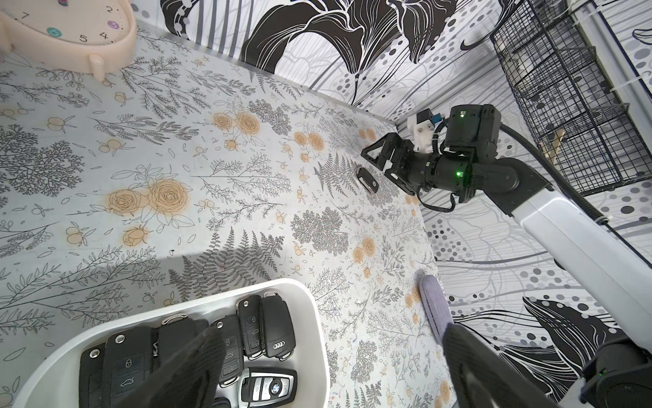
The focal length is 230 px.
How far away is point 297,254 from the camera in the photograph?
387 mm

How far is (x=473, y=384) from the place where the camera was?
0.247 feet

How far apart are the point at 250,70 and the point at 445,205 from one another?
2.084ft

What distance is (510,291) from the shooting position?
60.5 cm

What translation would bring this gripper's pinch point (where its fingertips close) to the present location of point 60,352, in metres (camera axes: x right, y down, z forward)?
(-0.193, 0.048, 0.068)

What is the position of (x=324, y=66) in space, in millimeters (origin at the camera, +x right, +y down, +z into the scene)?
(-12, -296, 524)

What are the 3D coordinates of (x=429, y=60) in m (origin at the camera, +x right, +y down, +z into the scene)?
(0.264, -0.360, 0.607)

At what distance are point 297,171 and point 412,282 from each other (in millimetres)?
385

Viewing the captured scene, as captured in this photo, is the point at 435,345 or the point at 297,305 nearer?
the point at 297,305

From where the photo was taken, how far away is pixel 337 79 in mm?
568

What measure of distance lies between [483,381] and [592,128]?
0.69 meters

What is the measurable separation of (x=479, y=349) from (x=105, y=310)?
318mm

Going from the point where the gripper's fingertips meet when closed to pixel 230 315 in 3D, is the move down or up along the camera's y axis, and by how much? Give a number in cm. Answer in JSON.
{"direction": "down", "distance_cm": 7.6}

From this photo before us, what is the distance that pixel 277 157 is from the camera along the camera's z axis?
419 millimetres

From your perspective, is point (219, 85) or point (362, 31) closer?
point (219, 85)

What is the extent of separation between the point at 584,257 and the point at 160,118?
0.56 m

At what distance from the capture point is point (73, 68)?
0.858ft

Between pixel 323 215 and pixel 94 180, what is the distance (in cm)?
31.9

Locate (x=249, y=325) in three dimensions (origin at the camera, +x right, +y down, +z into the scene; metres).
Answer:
(-0.101, 0.142, 0.290)

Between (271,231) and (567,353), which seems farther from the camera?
(567,353)

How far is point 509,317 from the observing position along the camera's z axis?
23.84 inches

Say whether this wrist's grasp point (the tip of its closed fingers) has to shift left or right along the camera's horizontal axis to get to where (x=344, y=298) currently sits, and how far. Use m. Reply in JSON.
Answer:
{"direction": "right", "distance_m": 0.027}

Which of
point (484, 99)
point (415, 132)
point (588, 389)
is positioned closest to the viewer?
point (588, 389)

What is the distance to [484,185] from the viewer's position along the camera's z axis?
1.079 ft

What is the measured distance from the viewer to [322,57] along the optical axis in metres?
0.50

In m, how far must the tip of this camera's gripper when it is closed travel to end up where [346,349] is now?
0.35

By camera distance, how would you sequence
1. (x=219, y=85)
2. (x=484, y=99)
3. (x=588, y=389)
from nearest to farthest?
(x=588, y=389) < (x=219, y=85) < (x=484, y=99)
